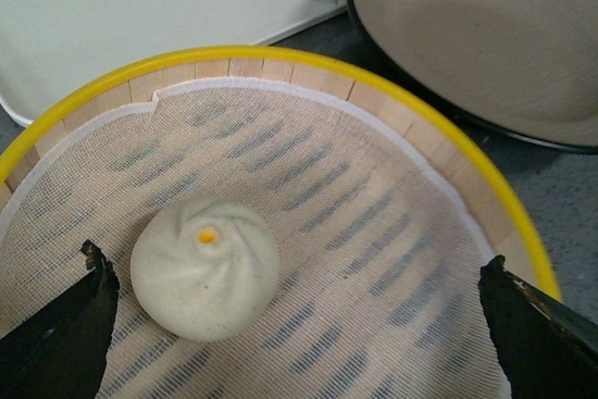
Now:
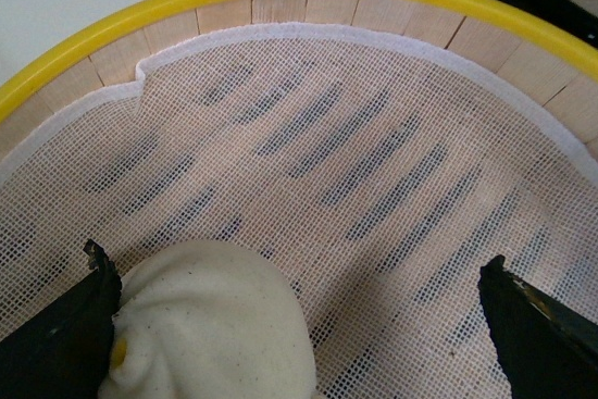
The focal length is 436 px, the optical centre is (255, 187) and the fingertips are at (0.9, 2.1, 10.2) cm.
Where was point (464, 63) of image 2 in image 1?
[358, 110]
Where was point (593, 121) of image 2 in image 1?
[429, 144]
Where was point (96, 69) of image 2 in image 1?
[130, 90]
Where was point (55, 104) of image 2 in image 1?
[102, 109]
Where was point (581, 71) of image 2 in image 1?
[417, 114]
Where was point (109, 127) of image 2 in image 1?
[129, 132]
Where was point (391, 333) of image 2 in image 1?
[309, 265]
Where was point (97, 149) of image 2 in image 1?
[120, 144]
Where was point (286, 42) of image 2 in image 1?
[249, 91]
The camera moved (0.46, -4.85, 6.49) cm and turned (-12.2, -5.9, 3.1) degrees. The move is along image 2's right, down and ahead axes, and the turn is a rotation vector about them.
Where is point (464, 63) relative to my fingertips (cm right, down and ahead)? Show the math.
Match in image 1: (358, 110)
Lens distortion: small
Corrected for the turn = (358, 110) rotated by (12.2, 5.9, -3.1) degrees = (408, -3)
Disparity in y = -3 - 63 = -66 px
Pixels from centre = -3 - 187 = -190 px
Depth = (focal length * move down - pixels from centre * move ahead) / disparity = (436 * (-4.85) - (-190) * 6.49) / (-66) = (-2114.6 - (-1233.1)) / (-66) = -881.5 / (-66) = 13.4 cm
Right of the camera = (x - centre x) * depth / focal length = (464 - 255) * 13.4 / 436 = 6.4 cm
Down from the camera = (y - centre y) * depth / focal length = (63 - 187) * 13.4 / 436 = -3.8 cm
Offset = (right, down, depth) - fingertips = (6.4, -3.8, 13.4) - (0.9, 2.1, 10.2) = (5.5, -5.9, 3.2) cm
Would the fingertips close on that exact spot? no
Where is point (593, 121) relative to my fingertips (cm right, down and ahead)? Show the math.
Match in image 1: (429, 144)
Lens distortion: small
Corrected for the turn = (429, 144) rotated by (12.2, 5.9, -3.1) degrees = (488, 30)
Disparity in x = 488 - 593 = -105 px
Pixels from centre = 488 - 255 = 233 px
Depth = (focal length * move right - pixels from centre * move ahead) / disparity = (436 * 0.46 - 233 * 6.49) / (-105) = (200.56 - 1512.17) / (-105) = -1311.61 / (-105) = 12.5 cm
Right of the camera = (x - centre x) * depth / focal length = (593 - 255) * 12.5 / 436 = 9.7 cm
Down from the camera = (y - centre y) * depth / focal length = (121 - 187) * 12.5 / 436 = -1.9 cm
Offset = (right, down, depth) - fingertips = (9.7, -1.9, 12.5) - (0.9, 2.1, 10.2) = (8.8, -4.0, 2.3) cm
Would the fingertips close on that exact spot? no
